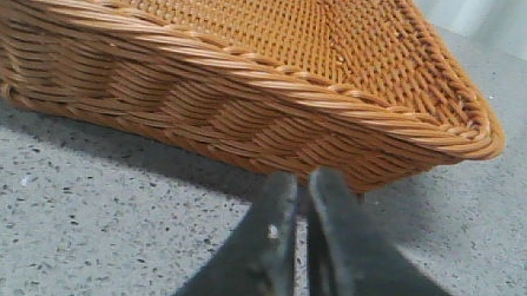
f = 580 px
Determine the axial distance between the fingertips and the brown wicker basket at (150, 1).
25.5 cm
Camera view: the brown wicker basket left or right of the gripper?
left
